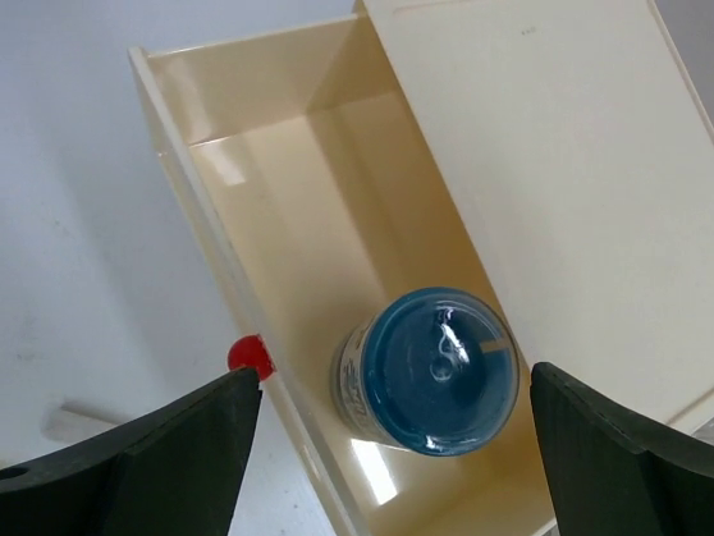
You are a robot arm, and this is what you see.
Input: In the image, to move the drawer seen at <516, 152> to the small red knob seen at <248, 352>, is the direction down or up?
Output: down
Input: To narrow the gripper's gap from the small red knob seen at <248, 352>, is a move to the left or to the right needed?
Output: left
Input: To bring the drawer seen at <516, 152> to the small red knob seen at <248, 352>, is the motion to the right or to the left in the image?
Output: left
